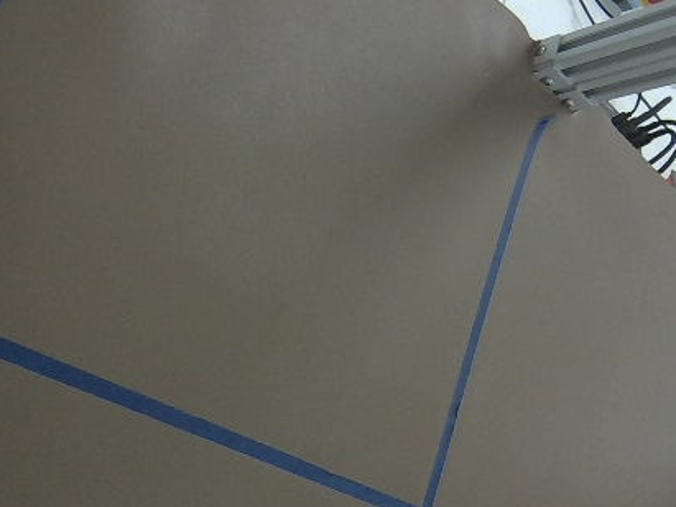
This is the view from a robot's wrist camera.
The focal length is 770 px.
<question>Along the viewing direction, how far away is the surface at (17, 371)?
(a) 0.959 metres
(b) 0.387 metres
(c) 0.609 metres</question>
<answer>(b) 0.387 metres</answer>
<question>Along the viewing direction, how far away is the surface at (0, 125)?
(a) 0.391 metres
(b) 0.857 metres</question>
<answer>(a) 0.391 metres</answer>
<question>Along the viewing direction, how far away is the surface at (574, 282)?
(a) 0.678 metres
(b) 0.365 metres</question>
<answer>(a) 0.678 metres</answer>
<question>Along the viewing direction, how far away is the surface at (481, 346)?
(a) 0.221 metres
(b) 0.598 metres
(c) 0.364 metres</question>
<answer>(b) 0.598 metres</answer>
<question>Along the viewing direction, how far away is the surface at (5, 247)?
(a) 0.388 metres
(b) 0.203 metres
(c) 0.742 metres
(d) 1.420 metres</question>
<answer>(a) 0.388 metres</answer>
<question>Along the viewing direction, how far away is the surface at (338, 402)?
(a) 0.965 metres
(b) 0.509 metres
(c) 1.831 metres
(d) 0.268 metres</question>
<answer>(b) 0.509 metres</answer>
